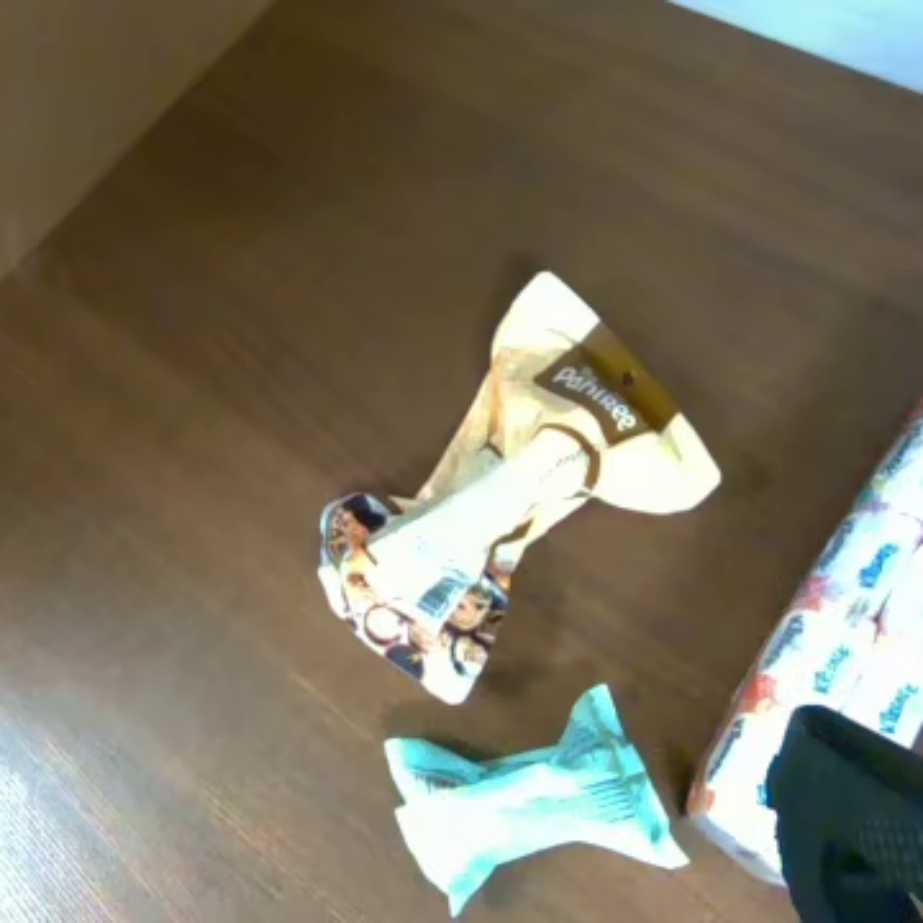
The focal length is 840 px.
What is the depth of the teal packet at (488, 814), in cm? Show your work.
Physical size: about 11.4 cm
Edges: (404, 837), (645, 774)
Apparent size = sqrt((645 - 404)^2 + (837 - 774)^2) = 249 px
Depth = focal length * physical size / apparent size = 840 * 11.4 / 249 = 38.5 cm
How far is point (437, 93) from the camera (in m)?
0.592
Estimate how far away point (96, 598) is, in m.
0.484
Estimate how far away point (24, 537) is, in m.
0.509
